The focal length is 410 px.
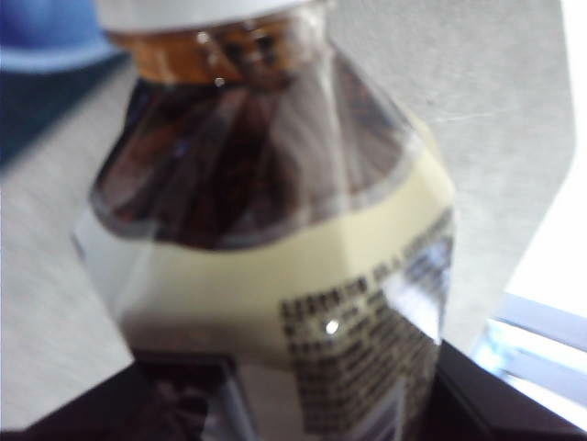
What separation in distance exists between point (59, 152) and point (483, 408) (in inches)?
8.31

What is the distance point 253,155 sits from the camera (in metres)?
0.065

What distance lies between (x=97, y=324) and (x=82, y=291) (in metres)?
0.023

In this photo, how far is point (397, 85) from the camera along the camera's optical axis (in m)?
0.362

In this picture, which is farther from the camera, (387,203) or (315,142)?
(387,203)

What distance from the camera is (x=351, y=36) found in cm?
31.5

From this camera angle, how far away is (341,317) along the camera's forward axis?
4.8cm

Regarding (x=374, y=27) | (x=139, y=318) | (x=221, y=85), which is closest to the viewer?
(x=139, y=318)

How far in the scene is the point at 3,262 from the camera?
19.8 centimetres

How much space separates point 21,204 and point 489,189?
490 millimetres

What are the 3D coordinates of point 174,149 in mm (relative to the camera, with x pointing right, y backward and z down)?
(-19, -63, -11)

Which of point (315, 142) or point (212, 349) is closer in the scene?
point (212, 349)

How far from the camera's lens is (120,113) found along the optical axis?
0.220m

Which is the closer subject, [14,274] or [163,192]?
[163,192]

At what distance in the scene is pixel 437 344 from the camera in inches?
3.69

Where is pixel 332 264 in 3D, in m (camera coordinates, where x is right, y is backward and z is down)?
(0.004, -0.052, 0.006)

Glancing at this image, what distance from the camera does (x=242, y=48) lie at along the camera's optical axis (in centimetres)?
7.7

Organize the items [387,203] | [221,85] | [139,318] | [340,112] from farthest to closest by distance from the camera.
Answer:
1. [340,112]
2. [387,203]
3. [221,85]
4. [139,318]

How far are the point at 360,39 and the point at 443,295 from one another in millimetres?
213

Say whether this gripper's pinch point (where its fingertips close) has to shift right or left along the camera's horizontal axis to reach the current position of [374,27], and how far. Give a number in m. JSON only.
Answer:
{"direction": "right", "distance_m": 0.058}

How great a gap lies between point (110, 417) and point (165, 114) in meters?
0.052

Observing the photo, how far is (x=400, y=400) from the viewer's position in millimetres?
75

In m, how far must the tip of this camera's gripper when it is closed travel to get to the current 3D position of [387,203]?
0.062

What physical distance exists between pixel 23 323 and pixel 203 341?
190mm

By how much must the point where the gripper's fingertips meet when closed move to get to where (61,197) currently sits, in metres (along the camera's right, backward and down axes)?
(-0.121, -0.086, -0.040)

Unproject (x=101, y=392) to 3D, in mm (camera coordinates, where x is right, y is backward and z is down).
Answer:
(-37, -78, 32)

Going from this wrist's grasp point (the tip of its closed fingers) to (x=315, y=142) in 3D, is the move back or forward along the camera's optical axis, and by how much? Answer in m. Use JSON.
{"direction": "back", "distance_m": 0.036}
